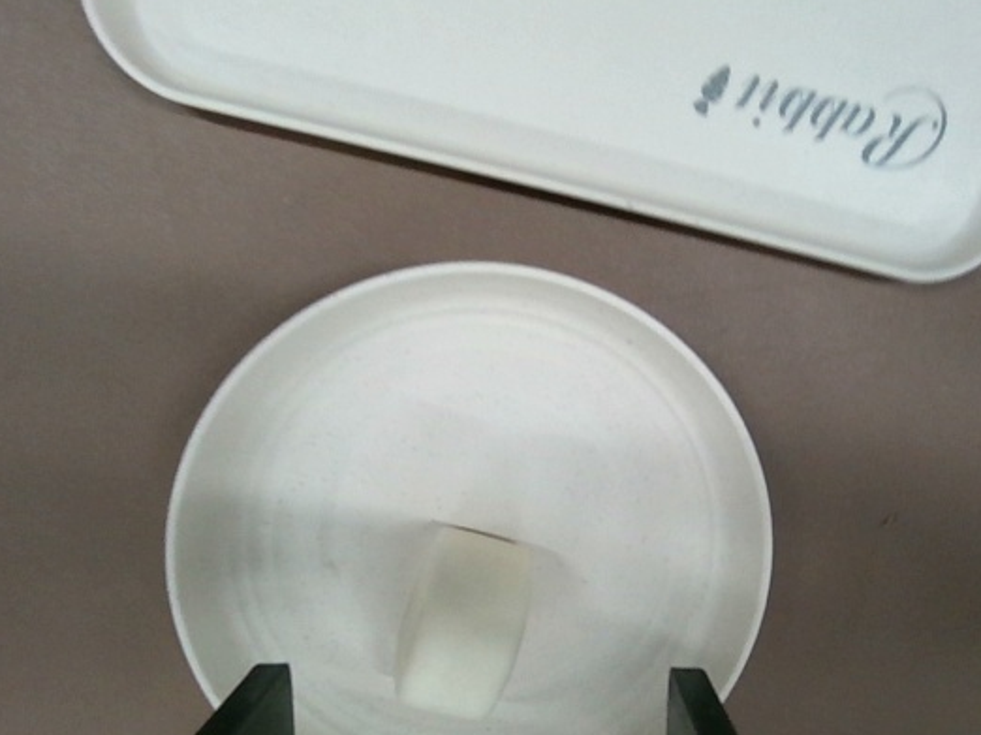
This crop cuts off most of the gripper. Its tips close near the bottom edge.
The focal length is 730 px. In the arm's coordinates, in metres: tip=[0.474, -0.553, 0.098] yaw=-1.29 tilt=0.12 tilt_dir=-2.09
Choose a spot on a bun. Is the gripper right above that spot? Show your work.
Bun: at (461, 621)
Going straight down, the gripper lands at: (473, 604)
Gap right in the image ≈ -0.004 m
Gap up in the image ≈ -0.005 m
Image right, in the arm's axes = (cos(yaw), sin(yaw)) = (cos(-1.29), sin(-1.29)) = (0.277, -0.961)
Image up, in the arm's axes = (-sin(yaw), cos(yaw)) = (0.961, 0.277)
Move = gap right × image right + gap up × image up = -0.004 × (0.277, -0.961) + (-0.005) × (0.961, 0.277) = (-0.006, 0.002) m
Goal = tip + move = (0.474, -0.553) + (-0.006, 0.002) = (0.468, -0.551) m
Length of the move = √((-0.006)² + 0.002²) = 0.006 m
Lined up (within 0.02 m)? 0.006 < 0.02, so yes
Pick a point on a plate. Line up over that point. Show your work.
Plate: at (468, 376)
Going straight down, the gripper lands at: (473, 604)
Gap right in the image ≈ 0.001 m
Gap up in the image ≈ 0.068 m
Image right, in the arm's axes = (cos(yaw), sin(yaw)) = (cos(-1.29), sin(-1.29)) = (0.277, -0.961)
Image up, in the arm's axes = (-sin(yaw), cos(yaw)) = (0.961, 0.277)
Move = gap right × image right + gap up × image up = 0.001 × (0.277, -0.961) + 0.068 × (0.961, 0.277) = (0.066, 0.018) m
Goal = tip + move = (0.474, -0.553) + (0.066, 0.018) = (0.540, -0.535) m
Length of the move = √(0.066² + 0.018²) = 0.068 m
Lined up to begin with (within 0.02 m)? 0.068 ≥ 0.02, so no
